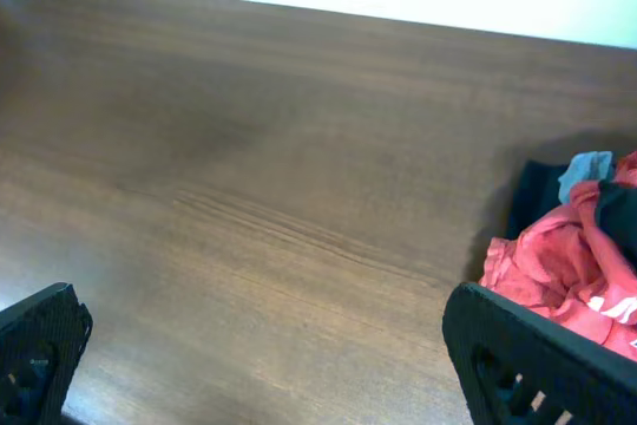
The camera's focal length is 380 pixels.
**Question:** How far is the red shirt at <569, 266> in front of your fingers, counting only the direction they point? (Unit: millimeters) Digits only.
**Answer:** 252

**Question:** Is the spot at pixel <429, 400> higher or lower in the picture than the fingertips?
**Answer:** lower

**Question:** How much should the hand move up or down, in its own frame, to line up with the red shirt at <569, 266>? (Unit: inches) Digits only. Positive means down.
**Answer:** 5.4

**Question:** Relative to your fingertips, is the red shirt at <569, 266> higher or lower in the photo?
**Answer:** higher

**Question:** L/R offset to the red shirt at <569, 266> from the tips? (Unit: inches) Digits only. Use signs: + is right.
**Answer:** 11.9

